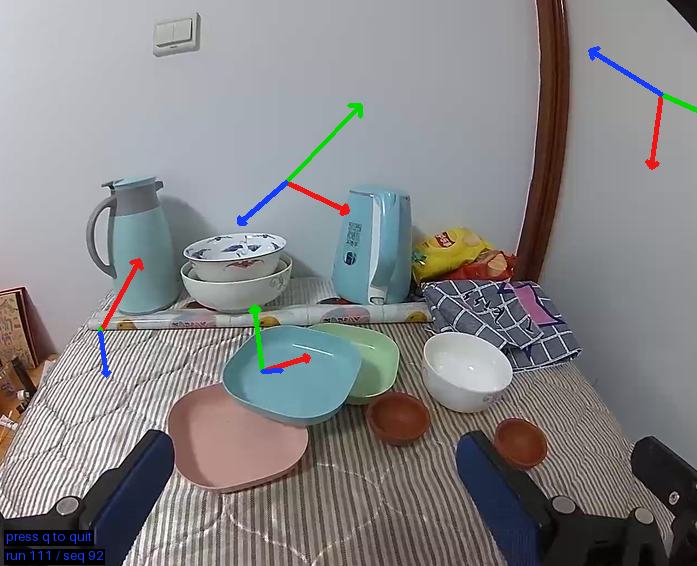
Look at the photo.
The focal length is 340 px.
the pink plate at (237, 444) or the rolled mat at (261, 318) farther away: rolled mat
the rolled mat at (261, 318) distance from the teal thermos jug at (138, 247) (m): 0.250
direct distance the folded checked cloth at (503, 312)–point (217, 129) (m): 0.621
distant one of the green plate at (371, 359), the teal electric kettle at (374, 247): teal electric kettle
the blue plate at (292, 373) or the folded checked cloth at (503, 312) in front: blue plate
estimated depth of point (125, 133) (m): 0.518
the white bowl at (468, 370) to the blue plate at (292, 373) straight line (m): 0.242
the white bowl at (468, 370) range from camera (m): 0.439
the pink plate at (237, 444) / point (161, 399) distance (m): 0.131
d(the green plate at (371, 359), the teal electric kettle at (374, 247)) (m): 0.188
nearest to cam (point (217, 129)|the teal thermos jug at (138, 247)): teal thermos jug at (138, 247)
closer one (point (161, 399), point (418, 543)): point (418, 543)
